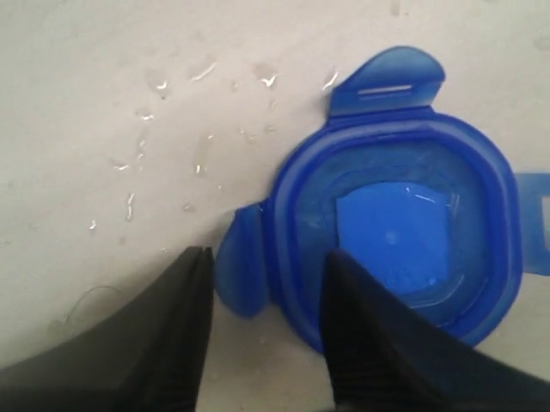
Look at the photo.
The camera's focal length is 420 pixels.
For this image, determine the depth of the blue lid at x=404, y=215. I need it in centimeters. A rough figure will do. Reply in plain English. Its depth is about 13 cm.
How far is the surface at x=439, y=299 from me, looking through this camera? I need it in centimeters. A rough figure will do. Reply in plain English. 14 cm, roughly.
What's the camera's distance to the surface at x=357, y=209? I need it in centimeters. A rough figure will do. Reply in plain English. Maybe 13 cm.
